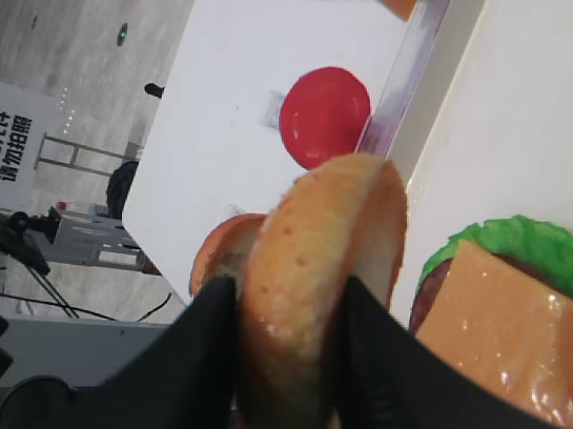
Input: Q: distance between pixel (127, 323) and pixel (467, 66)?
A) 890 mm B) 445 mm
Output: A
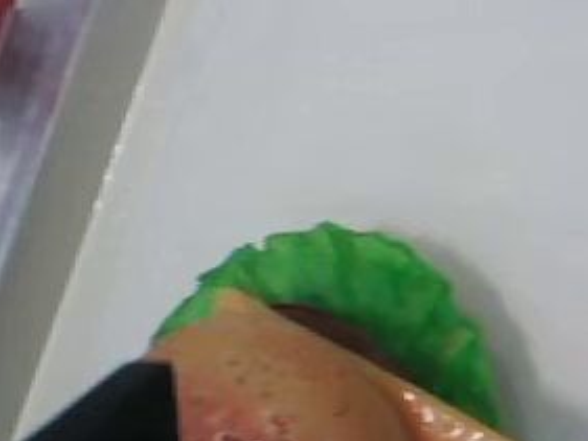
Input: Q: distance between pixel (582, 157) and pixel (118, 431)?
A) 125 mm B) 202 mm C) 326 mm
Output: B
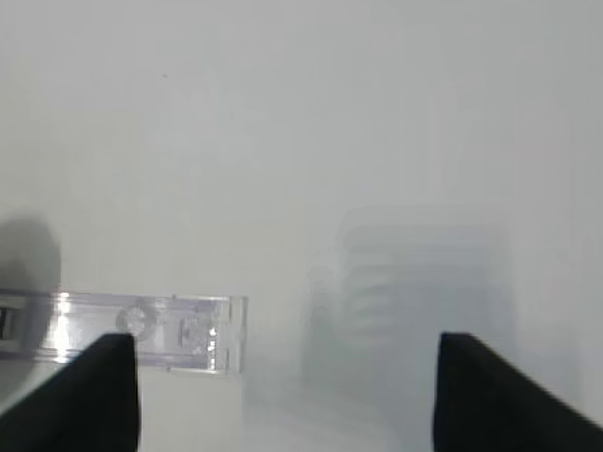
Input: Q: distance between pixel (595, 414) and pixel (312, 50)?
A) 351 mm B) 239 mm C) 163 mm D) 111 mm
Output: B
